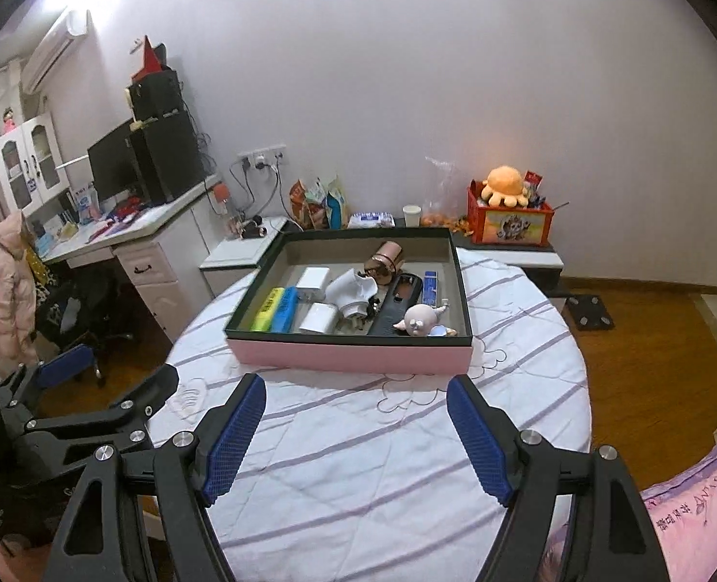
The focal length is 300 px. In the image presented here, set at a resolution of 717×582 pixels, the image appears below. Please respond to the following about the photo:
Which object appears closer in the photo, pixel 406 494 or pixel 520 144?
pixel 406 494

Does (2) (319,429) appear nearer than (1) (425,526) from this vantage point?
No

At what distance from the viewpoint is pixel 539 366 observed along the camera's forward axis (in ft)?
0.961

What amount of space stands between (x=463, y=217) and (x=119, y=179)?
5.839 ft

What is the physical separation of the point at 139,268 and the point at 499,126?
157.0 centimetres

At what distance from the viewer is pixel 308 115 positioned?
108.0 centimetres

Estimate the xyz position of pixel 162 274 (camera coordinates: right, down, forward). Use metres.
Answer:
(-0.775, -0.071, 1.001)

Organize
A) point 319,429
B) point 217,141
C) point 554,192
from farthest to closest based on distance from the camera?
point 217,141, point 554,192, point 319,429

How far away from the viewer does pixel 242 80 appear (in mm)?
983

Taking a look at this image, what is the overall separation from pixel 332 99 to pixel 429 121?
396mm

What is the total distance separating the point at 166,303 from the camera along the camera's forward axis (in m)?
1.111

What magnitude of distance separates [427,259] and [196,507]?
0.464 meters

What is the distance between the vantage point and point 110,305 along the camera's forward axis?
4.156ft

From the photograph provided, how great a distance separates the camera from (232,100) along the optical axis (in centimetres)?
104.8

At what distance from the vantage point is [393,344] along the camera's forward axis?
29.2cm

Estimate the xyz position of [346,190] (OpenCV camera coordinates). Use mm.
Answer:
(-54, -448, 1274)

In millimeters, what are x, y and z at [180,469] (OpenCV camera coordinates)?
(-46, 46, 57)

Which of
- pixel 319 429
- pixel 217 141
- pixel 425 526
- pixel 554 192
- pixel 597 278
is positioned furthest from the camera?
pixel 597 278

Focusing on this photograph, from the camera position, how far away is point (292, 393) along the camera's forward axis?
314 mm

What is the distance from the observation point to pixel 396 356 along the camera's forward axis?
299 mm

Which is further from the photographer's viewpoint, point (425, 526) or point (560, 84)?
point (560, 84)

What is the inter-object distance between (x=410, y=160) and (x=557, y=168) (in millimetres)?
675

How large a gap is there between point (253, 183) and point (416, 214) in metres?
0.767
